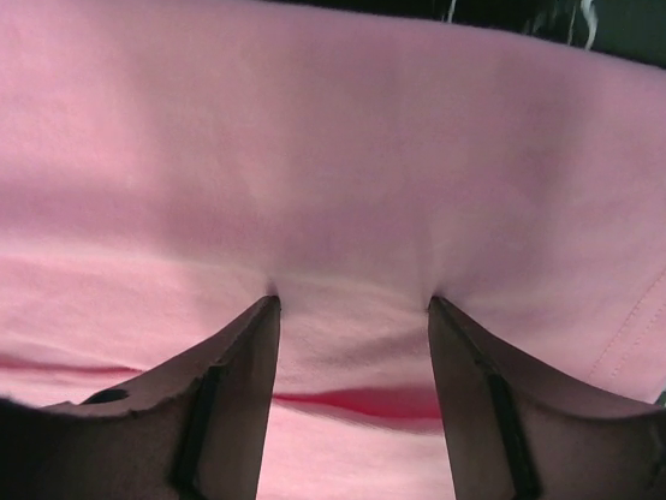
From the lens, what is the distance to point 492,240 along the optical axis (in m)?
0.13

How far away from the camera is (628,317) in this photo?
0.14 m

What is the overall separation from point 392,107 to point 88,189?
0.09 meters

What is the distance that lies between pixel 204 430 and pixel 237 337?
32mm

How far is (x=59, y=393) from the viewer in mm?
182

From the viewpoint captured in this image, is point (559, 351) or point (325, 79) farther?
point (559, 351)

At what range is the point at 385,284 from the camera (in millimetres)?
140

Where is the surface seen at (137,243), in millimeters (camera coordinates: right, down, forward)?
(-57, -2, 140)

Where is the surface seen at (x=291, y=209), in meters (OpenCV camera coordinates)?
(-0.011, -0.011, 0.132)

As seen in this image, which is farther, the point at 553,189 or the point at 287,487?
the point at 287,487

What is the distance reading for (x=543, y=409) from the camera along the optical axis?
0.06 m

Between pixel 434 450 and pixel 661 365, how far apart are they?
89mm

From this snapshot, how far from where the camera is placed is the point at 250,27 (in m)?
0.11

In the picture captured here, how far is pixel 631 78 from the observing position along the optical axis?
0.344ft

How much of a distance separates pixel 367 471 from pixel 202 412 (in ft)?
0.47

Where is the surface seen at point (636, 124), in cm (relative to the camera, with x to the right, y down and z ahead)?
(7.4, -3.1, 11.0)

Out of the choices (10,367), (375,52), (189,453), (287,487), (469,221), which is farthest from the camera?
(287,487)

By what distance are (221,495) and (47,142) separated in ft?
0.33

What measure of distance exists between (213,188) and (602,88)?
0.10m

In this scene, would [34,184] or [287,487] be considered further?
[287,487]

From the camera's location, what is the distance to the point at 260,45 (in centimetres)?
10.9

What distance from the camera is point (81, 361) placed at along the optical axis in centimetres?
17.2

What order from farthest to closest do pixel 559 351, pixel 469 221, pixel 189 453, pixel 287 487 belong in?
pixel 287 487 → pixel 559 351 → pixel 469 221 → pixel 189 453
